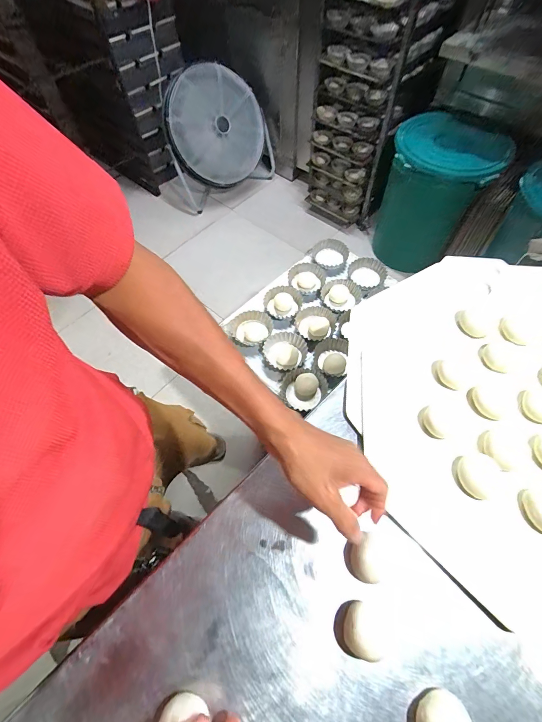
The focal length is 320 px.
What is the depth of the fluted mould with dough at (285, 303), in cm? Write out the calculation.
Edges: (263, 303), (302, 303)
Actual size ≈ 9.7 cm
Size in pixels = 302 − 263 = 39 px
Depth = focal length × actual size ÷ size in pixels = 320 × 9.7 ÷ 39 = 79.6 cm
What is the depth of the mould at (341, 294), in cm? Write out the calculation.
Edges: (320, 296), (361, 296)
Actual size ≈ 10.5 cm
Size in pixels = 361 − 320 = 41 px
Depth = focal length × actual size ÷ size in pixels = 320 × 10.5 ÷ 41 = 82.0 cm
